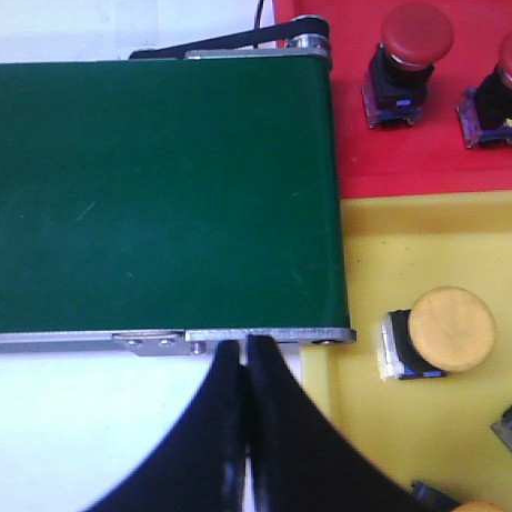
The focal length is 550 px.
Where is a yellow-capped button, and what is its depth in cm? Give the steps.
Location: (451, 322)
Edge pixels: (430, 361), (474, 294)
Size in pixels = √((474 − 430)² + (361 − 294)²) = 80 px
Physical size ≈ 3.7 cm
Depth = focal length × physical size / size in pixels = 550 × 3.7 / 80 = 25.4 cm
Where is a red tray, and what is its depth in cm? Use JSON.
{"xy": [421, 159], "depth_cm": 35.3}
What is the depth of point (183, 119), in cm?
28.7
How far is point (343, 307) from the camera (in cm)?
25.8
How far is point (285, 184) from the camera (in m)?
0.28
